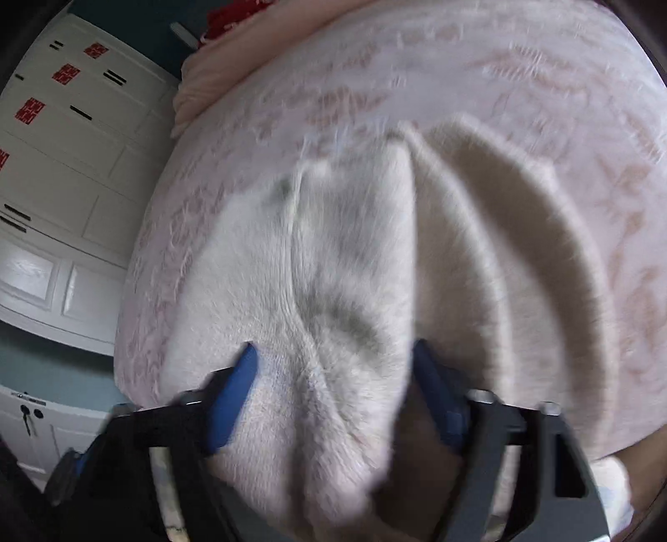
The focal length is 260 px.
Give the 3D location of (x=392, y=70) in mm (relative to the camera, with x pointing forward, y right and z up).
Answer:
(293, 88, 325)

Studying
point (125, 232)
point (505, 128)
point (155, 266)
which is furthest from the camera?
point (125, 232)

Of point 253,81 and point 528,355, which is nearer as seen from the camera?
point 528,355

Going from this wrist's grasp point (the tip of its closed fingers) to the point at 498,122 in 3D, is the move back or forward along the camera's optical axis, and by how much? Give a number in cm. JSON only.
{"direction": "forward", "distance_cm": 5.7}

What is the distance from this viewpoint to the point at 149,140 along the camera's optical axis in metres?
1.200

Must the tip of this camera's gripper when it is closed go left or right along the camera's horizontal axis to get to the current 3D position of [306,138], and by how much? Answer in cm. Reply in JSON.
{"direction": "left", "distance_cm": 4.0}

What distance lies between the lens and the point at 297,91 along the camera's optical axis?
41.2cm

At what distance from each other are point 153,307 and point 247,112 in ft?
1.650

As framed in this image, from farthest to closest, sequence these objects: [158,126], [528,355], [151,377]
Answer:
[158,126]
[151,377]
[528,355]

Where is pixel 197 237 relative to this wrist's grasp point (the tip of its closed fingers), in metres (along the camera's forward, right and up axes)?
(0.273, -0.240, 0.113)

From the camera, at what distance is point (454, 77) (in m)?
0.230

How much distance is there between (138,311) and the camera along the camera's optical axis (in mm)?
509

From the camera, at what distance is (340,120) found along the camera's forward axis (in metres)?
0.300

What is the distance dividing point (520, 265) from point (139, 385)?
2.168 ft

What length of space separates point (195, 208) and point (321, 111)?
0.313 meters

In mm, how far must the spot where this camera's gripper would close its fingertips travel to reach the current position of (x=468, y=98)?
302

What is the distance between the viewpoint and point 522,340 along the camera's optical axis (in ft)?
0.402

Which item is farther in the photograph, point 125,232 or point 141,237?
point 125,232

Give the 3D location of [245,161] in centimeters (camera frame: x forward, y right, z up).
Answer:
(40.5, -15.7, 21.1)

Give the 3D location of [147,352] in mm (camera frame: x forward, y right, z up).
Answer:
(424, -393, -150)

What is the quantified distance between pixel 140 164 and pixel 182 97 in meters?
0.678

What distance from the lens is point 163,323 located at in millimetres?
402

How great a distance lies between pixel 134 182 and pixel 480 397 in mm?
1754

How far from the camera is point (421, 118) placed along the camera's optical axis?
23.0 centimetres

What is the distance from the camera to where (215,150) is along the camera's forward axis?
525 millimetres

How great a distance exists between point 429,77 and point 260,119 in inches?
13.93
